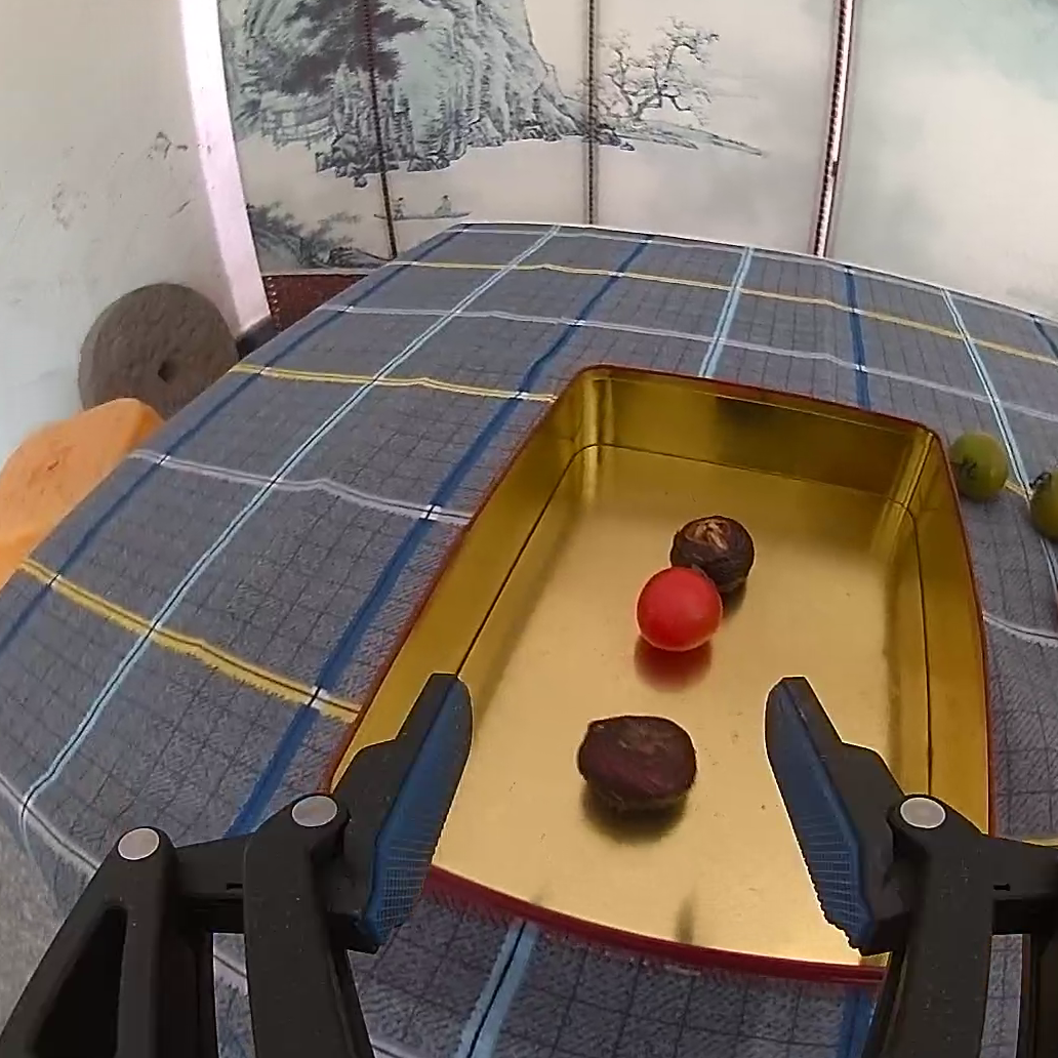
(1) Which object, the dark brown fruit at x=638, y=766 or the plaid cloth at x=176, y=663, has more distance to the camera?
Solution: It would be the plaid cloth.
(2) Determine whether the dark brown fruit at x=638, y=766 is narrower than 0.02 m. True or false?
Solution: false
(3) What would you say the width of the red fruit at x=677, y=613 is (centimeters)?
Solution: 3.1 cm wide.
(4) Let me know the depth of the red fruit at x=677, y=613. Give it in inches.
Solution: Depth: 8.6 in.
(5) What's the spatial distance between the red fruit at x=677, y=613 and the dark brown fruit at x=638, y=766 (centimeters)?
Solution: It comes to 6.2 cm.
